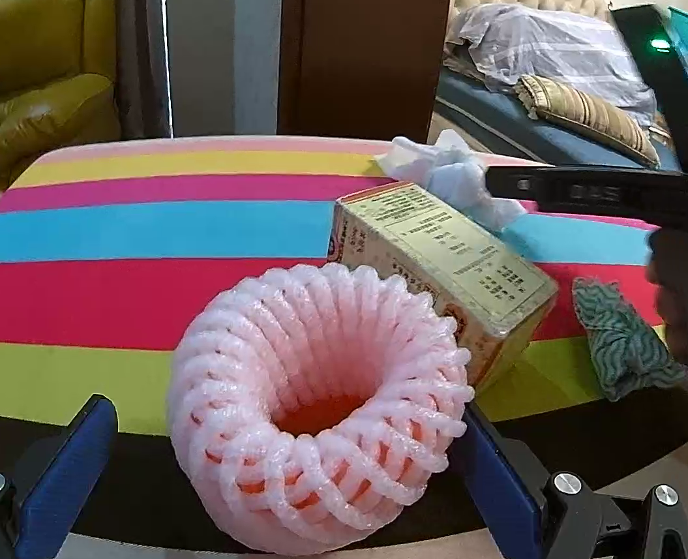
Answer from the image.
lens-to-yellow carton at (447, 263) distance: 15.5 cm
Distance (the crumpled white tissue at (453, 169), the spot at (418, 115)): 46.2 cm
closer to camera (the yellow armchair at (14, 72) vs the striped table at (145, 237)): the striped table
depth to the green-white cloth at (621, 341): 16.9 cm
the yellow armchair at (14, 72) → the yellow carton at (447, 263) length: 140.6 cm
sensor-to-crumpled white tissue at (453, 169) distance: 26.0 cm
